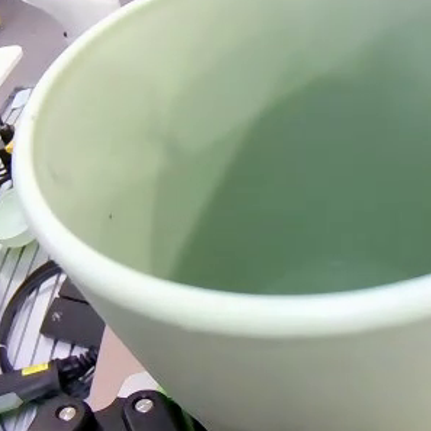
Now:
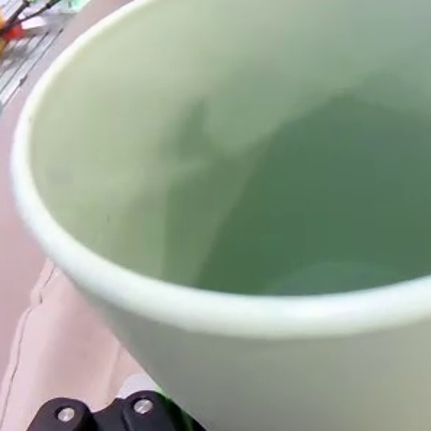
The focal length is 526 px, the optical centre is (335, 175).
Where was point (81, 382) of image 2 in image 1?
out of view
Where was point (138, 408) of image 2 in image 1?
on the gripper
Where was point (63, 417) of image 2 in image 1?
on the gripper
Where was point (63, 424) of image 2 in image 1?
on the gripper
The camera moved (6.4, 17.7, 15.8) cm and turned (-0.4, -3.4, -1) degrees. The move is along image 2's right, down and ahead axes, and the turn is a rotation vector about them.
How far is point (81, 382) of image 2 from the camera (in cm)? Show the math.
In image 1: out of view, so can't triangulate
Depth by eye ~ 20.2 cm
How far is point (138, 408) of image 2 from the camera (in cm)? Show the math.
In image 1: it moves with the camera, so can't triangulate
Depth by eye ~ 9.4 cm
